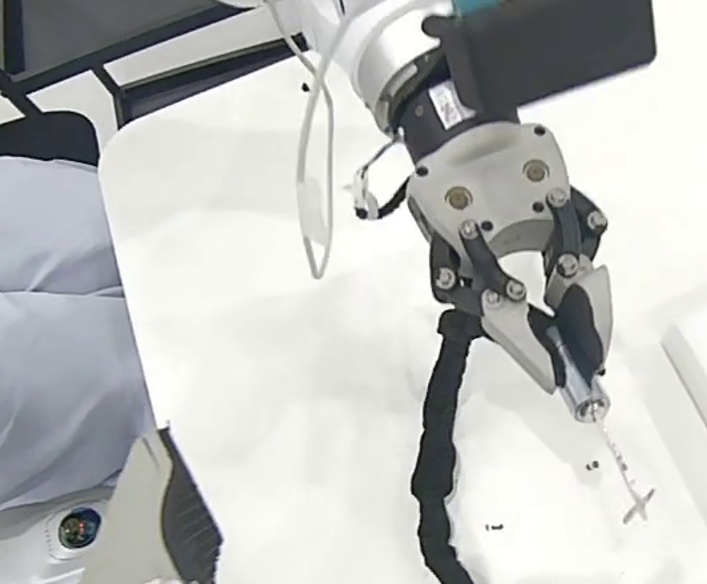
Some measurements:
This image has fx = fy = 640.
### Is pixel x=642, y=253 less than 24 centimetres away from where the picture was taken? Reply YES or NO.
NO

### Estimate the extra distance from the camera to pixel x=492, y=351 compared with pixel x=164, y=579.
Depth difference is 39.0 centimetres.

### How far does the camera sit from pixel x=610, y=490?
Close to 40.8 centimetres.

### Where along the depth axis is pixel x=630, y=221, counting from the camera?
It's about 49.7 centimetres away.

